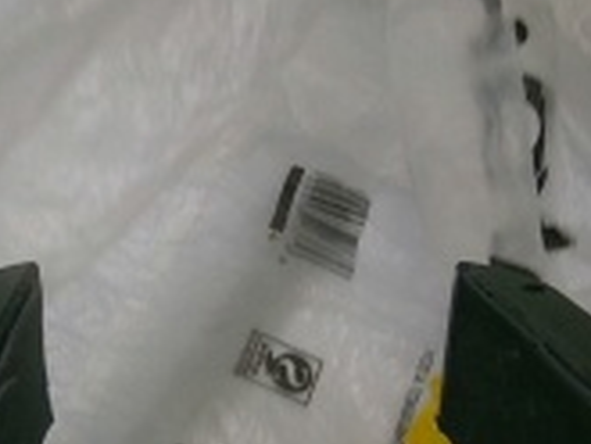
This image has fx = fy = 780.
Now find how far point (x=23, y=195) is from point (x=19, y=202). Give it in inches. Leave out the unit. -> 0.1
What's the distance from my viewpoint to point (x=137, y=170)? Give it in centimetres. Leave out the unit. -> 21.9
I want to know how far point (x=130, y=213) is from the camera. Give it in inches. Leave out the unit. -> 8.4
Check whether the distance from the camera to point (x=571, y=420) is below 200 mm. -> yes
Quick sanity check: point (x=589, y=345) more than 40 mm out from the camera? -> yes
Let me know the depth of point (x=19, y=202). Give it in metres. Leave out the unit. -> 0.209
